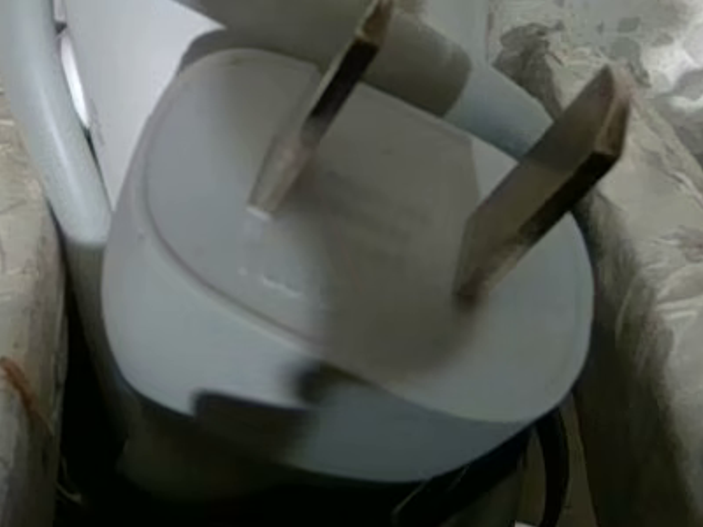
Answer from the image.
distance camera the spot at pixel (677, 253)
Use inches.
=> 3.5 in
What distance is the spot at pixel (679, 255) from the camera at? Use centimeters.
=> 9.0 cm
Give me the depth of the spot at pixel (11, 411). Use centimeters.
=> 7.1 cm
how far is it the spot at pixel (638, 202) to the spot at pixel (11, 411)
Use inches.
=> 2.0 in
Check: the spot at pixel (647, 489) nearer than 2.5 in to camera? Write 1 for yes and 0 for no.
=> 0
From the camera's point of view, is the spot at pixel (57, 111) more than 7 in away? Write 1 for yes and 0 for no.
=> 0
